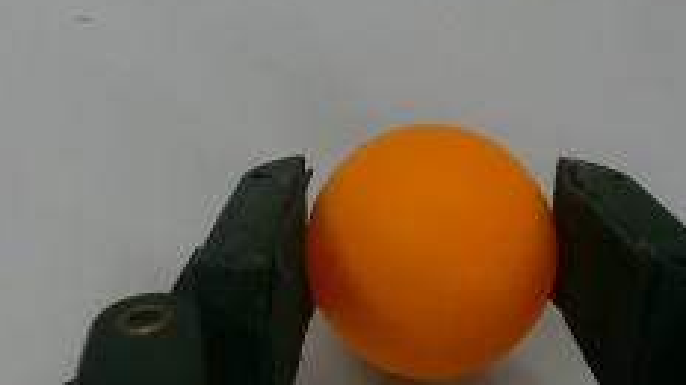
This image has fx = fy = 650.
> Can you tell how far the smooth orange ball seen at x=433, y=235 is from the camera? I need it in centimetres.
8.0
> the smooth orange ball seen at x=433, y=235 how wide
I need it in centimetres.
3.4
